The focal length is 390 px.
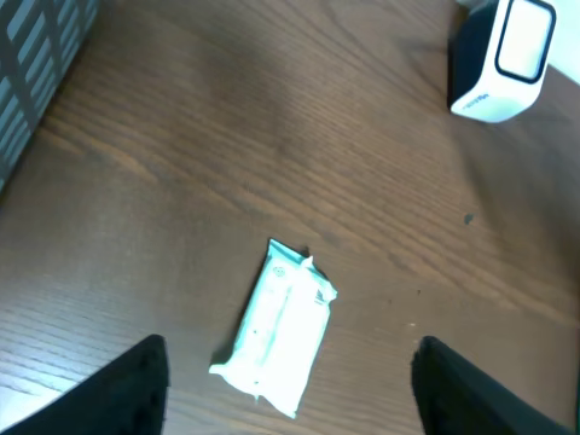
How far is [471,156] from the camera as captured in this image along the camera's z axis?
1.565 feet

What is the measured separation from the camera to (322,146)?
39.8 centimetres

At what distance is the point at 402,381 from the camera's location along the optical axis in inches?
15.90

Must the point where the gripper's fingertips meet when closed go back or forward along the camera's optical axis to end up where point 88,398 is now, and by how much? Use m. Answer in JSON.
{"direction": "back", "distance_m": 0.032}

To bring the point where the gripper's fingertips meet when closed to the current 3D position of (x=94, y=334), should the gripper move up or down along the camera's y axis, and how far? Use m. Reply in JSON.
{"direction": "down", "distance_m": 0.057}

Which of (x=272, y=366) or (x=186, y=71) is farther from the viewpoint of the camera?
(x=186, y=71)

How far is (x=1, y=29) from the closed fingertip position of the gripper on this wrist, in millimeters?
163

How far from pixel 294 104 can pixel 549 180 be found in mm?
377

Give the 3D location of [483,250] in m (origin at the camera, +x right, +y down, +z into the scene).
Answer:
(0.231, 0.040, 0.467)

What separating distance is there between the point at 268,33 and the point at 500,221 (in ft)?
1.153

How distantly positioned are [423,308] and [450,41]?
1.076 feet

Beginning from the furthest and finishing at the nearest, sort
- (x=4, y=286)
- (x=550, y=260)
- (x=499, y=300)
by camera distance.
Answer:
1. (x=550, y=260)
2. (x=499, y=300)
3. (x=4, y=286)

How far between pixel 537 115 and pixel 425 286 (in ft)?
1.003

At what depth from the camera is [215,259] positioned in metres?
0.344

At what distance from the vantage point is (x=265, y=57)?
38.5 cm

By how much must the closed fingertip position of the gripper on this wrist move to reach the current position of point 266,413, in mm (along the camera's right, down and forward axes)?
(-19, 140, 251)

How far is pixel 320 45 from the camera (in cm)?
41.2

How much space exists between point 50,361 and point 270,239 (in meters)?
0.197

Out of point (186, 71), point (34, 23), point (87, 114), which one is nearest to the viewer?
point (34, 23)

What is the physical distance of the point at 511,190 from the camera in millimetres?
497

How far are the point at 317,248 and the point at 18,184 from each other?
0.255 meters

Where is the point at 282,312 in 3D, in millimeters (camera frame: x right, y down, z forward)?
(-7, 81, 337)

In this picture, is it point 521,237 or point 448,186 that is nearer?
point 448,186

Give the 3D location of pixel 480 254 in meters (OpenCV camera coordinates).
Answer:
(0.225, 0.044, 0.464)

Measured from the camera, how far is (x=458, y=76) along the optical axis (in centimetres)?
45.7

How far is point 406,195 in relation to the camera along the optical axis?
0.432 metres

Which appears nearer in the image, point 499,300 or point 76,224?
point 76,224
